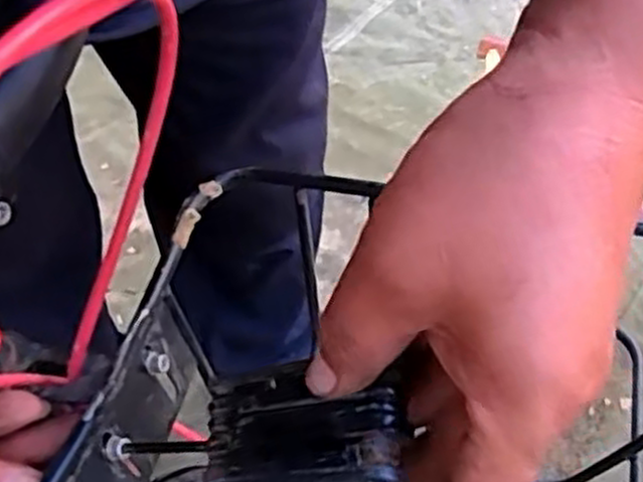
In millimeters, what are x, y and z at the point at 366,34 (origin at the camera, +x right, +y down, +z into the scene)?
(91, -381, 1489)

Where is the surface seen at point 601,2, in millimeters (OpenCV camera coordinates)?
(69, -58, 188)

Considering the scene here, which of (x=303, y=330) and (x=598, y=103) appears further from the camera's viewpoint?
(x=303, y=330)

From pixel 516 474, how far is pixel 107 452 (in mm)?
177

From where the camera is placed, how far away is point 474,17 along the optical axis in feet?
4.95

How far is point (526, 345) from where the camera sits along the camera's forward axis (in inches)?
7.31

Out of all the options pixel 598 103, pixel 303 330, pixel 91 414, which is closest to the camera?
pixel 598 103

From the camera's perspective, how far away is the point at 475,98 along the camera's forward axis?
0.656 feet

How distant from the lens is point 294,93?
25.09 inches

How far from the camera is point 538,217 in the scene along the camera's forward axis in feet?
0.60

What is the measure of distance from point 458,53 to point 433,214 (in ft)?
4.35

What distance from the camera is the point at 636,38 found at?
183 mm

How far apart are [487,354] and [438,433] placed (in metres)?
0.06

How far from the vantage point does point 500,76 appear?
197 mm

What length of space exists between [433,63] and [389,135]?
194mm

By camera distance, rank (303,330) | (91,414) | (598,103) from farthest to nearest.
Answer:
(303,330) → (91,414) → (598,103)

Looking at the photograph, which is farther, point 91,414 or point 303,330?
point 303,330

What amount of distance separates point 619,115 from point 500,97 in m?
0.03

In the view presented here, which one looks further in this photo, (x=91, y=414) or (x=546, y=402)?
(x=91, y=414)

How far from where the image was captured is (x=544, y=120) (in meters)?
0.18

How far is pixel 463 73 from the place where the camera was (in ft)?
4.70

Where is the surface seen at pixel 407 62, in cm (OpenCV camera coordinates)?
(16.1, -32.1, 143.9)
